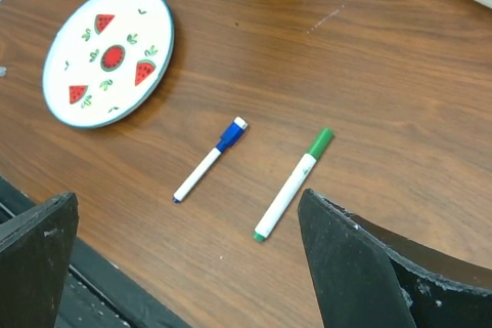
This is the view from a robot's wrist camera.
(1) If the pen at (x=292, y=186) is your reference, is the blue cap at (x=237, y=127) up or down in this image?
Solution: Up
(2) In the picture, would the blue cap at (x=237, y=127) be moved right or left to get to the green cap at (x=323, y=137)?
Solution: Right
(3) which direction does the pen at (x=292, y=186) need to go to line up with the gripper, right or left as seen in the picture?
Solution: Left
